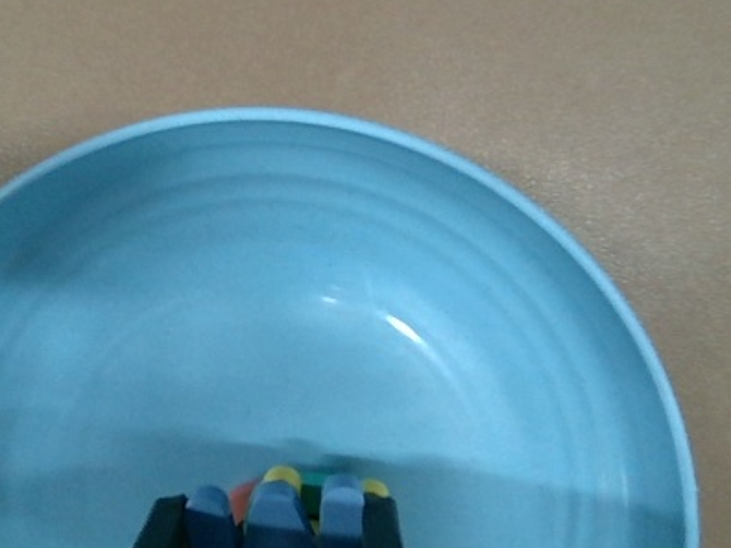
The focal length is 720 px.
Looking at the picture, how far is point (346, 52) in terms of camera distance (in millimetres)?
177

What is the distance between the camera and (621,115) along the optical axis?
17.9cm

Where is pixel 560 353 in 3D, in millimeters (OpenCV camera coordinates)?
(46, 19, 171)

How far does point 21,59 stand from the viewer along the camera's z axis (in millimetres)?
177

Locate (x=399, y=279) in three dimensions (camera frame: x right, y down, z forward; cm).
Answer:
(0.8, 0.1, 17.5)

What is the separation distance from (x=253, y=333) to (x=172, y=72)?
0.225ft

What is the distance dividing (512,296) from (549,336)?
0.013m

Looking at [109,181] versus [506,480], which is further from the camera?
[506,480]

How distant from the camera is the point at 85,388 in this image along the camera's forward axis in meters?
0.177

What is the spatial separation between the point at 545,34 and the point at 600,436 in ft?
0.322

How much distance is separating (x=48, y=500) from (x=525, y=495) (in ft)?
0.397

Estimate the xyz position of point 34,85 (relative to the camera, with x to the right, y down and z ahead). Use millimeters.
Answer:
(-85, -48, 177)

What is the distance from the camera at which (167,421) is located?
0.179 meters

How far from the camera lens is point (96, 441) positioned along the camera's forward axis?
178 millimetres

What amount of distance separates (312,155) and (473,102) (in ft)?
0.147

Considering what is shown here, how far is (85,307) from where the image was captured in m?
0.173

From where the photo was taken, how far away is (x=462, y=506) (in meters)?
0.181

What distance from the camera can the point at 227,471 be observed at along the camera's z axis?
0.591 feet

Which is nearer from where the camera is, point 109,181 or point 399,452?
point 109,181

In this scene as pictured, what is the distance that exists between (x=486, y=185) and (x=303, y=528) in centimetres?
8.1
